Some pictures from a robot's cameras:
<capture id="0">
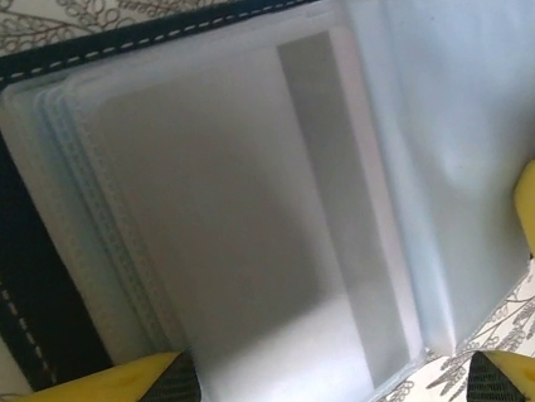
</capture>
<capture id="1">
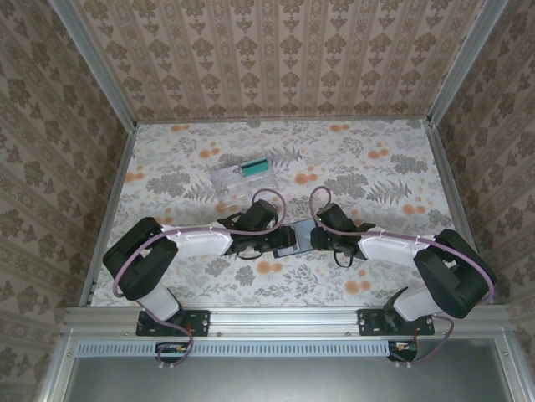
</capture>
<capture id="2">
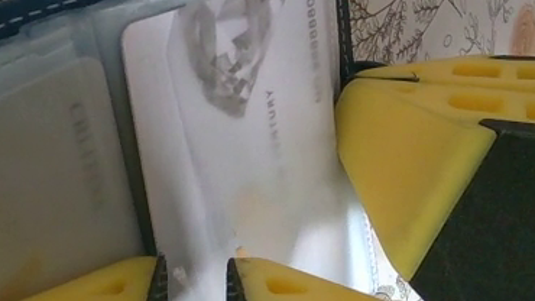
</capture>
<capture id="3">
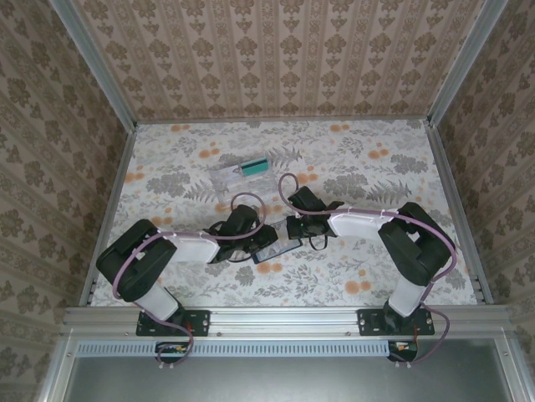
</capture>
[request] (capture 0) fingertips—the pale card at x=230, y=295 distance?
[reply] 2.5 centimetres
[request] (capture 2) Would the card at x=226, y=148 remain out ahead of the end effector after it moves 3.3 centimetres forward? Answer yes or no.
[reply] No
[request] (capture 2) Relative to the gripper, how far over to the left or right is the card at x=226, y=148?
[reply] 0.5 centimetres right
